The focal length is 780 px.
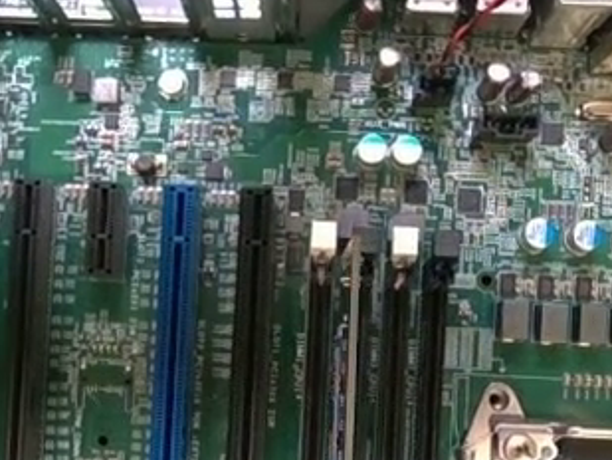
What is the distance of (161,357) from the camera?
8.05 inches

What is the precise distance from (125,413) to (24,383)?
0.093 ft

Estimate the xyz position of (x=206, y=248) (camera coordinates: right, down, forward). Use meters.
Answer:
(-0.028, 0.006, 0.217)

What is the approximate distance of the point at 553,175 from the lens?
0.724 ft

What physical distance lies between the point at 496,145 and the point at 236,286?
0.08 m

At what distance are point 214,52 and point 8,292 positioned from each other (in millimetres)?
88

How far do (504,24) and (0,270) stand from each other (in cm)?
15.3

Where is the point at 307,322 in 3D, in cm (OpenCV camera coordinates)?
(0.0, 2.5, 21.2)

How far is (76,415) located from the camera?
210mm

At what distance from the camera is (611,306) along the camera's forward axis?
21.2cm

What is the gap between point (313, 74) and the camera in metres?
0.23

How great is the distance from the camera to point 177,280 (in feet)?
0.68

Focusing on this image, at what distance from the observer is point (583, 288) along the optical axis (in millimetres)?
215

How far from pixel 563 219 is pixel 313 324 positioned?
0.244 ft

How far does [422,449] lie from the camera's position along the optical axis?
206 mm

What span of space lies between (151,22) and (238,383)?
3.96 inches

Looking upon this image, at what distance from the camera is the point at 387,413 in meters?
0.21

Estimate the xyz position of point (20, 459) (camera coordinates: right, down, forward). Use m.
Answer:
(-0.077, 0.061, 0.200)
